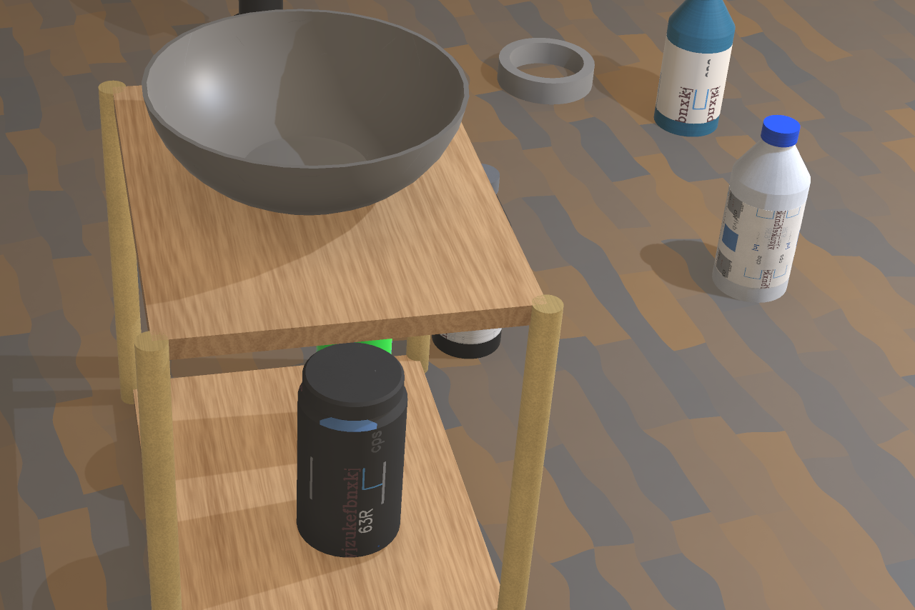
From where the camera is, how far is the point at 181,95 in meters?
1.03

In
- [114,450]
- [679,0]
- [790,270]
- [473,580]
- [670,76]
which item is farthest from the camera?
[679,0]

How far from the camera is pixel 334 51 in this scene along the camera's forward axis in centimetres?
107.4

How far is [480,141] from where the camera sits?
1.60 metres

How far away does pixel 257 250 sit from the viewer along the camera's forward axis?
959mm

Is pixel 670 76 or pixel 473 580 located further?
pixel 670 76

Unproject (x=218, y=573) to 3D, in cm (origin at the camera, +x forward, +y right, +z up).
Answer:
(109.7, -15.8, -17.8)

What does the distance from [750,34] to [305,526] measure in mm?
939

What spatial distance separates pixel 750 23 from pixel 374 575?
966 millimetres

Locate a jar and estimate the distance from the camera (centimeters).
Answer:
[350,449], 105.1 centimeters

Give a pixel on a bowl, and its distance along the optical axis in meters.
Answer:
(304, 107), 1.070 meters

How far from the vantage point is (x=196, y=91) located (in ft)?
3.40

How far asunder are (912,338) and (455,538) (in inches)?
18.57

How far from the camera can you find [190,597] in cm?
107.8

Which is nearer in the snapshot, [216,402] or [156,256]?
[156,256]

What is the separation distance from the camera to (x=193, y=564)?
1.10m

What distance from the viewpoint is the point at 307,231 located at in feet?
3.21

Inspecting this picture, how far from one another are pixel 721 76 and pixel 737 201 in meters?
0.27

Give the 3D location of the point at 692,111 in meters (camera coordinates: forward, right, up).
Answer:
(1.613, 0.229, 0.189)
